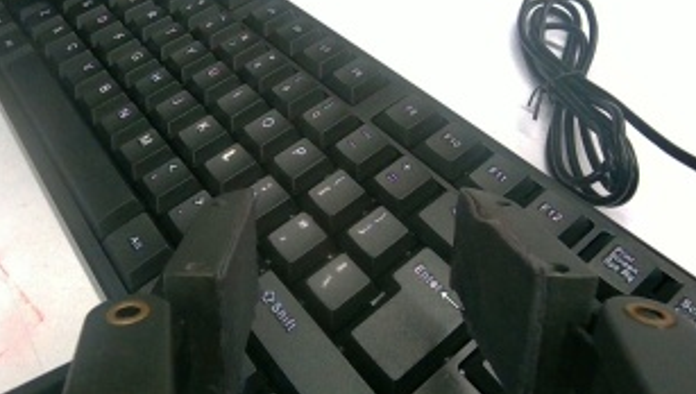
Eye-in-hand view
Is it the case that the surface at <211, 356> lies farther from the camera than the keyboard at pixel <207, 100>? Answer yes or no. Answer: no
What's the camera's distance to the surface at <694, 268> in mm? Answer: 160 mm
In the actual world, the surface at <694, 268> is how far from the keyboard at pixel <207, 100> in mm? Answer: 171 mm
How distant is the surface at <427, 343> from the surface at <159, 254> in mm? Answer: 80 mm
Camera-wise, the surface at <300, 268> or the surface at <19, 245>, which is closer? Answer: the surface at <300, 268>
Which of these two is further from the camera: the surface at <427, 343>, the surface at <366, 166>? Answer: the surface at <366, 166>
What's the distance to the surface at <159, 254> from the camera position in mm? Answer: 143 mm
What's the straight distance from the surface at <366, 166> over to the surface at <19, 245> in mm? Answer: 127 mm
